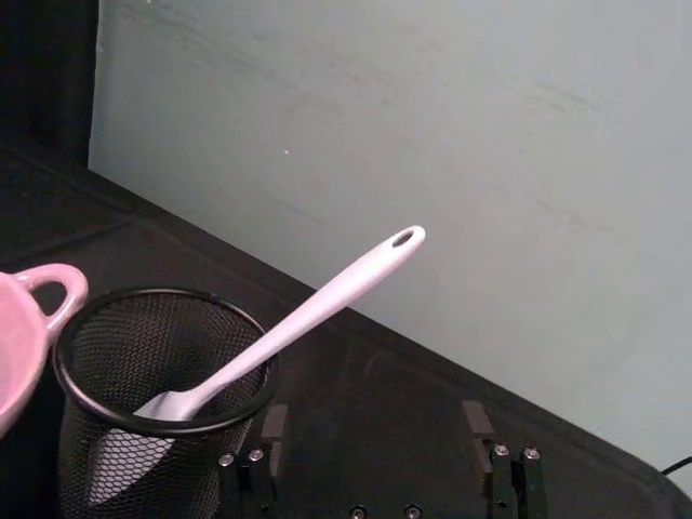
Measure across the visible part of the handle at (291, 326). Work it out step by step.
True size ≈ 13.1 cm
Endpoints: (197, 396), (423, 230)
Size in pixels = √((423 - 197)² + (396 - 230)²) = 280 px
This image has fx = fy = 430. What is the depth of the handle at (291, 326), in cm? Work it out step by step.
Distance = focal length × true size / size in pixels = 430 × 13.1 / 280 = 20.1 cm
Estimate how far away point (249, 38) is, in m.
0.703
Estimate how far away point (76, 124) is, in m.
0.809
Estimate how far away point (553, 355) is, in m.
0.729
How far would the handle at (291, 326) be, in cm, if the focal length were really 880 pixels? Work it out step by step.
Distance = focal length × true size / size in pixels = 880 × 13.1 / 280 = 41.2 cm
